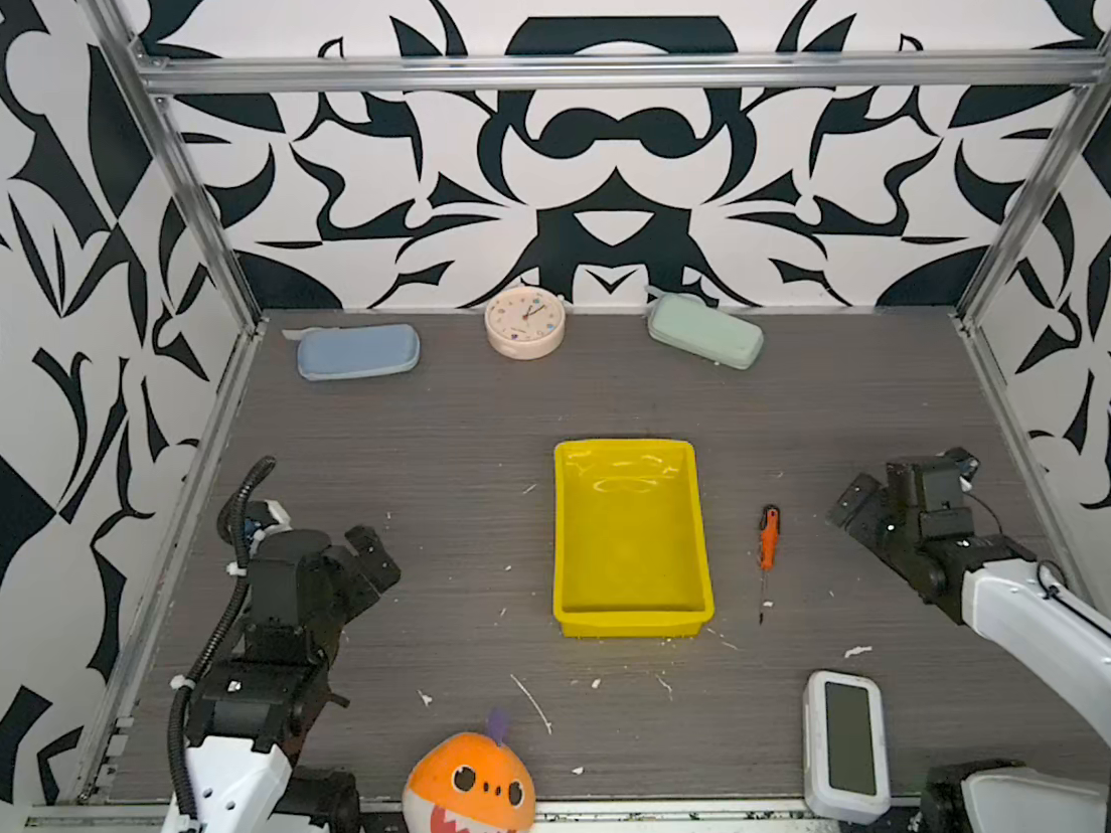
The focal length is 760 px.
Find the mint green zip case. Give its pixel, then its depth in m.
(717, 334), 1.183 m
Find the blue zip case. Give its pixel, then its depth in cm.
(357, 349), 115.1 cm
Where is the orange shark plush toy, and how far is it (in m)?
(468, 797), 0.707 m
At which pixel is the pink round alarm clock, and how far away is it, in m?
(523, 323), 1.185 m
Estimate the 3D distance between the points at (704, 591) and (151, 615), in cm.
69.6
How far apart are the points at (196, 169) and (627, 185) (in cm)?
61.2
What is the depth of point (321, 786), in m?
0.67
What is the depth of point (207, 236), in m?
1.13
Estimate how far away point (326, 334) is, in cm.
117.5
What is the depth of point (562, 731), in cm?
83.1
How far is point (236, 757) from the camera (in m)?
0.52
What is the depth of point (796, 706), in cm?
84.2
